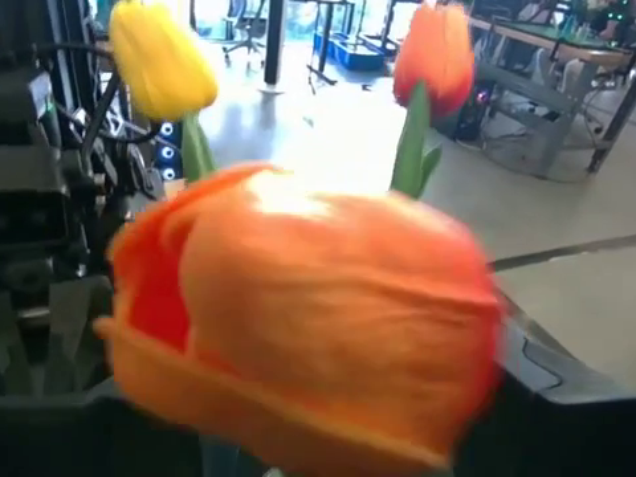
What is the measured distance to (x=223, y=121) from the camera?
2.929m

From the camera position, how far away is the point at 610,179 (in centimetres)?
302.5

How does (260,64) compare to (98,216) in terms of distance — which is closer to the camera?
(98,216)

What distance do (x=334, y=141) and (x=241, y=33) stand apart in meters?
1.669

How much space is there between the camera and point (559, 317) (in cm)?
180.2

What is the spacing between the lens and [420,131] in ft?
0.563

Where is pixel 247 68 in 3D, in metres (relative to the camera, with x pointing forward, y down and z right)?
(3.906, -1.556, -0.648)

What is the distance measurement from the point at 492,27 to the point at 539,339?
7.841 feet

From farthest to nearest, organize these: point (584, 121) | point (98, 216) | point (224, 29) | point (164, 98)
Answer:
point (224, 29), point (584, 121), point (98, 216), point (164, 98)

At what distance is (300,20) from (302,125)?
4.684 ft

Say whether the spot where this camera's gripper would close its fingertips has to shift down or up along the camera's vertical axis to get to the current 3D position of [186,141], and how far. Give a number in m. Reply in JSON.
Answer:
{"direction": "up", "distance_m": 0.051}

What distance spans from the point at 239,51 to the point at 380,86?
4.564ft

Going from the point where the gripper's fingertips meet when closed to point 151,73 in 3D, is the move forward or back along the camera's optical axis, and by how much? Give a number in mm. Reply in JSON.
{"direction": "forward", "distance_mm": 40}

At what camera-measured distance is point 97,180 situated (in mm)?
330

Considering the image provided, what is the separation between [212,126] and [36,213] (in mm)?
2788

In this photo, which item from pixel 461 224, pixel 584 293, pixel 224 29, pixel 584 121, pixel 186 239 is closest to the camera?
pixel 186 239

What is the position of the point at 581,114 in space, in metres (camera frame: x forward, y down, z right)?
(2.925, -0.830, 1.762)

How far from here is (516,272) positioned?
6.618 ft

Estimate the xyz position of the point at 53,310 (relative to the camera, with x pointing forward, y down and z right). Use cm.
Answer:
(20.9, 3.6, -13.1)

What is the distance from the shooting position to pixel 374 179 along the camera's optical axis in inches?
100.45

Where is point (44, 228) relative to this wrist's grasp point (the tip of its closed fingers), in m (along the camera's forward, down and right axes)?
(0.110, -0.023, -0.150)

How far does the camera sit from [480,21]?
10.307ft

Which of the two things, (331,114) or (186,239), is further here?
(331,114)

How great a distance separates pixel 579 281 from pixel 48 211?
226.8 centimetres

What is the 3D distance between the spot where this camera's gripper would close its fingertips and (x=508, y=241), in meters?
2.302

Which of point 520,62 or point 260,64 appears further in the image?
point 260,64

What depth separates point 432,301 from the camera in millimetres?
61
